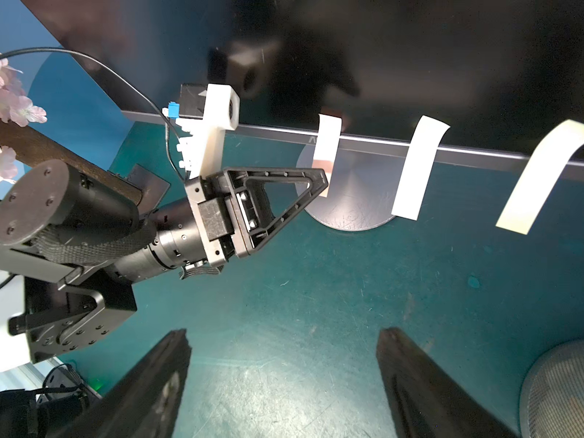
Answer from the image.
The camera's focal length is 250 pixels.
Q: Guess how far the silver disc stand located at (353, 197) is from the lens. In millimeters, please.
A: The silver disc stand located at (353, 197) sits about 410 mm away.
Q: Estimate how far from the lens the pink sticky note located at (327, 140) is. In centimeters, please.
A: The pink sticky note located at (327, 140) sits about 22.7 cm away.
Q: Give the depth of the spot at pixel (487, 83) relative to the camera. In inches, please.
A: Close to 6.0 in.
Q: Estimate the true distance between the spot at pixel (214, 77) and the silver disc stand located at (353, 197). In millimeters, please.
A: About 270 mm, straight-line.
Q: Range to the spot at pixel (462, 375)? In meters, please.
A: 0.312 m, roughly.
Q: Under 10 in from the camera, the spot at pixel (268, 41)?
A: Yes
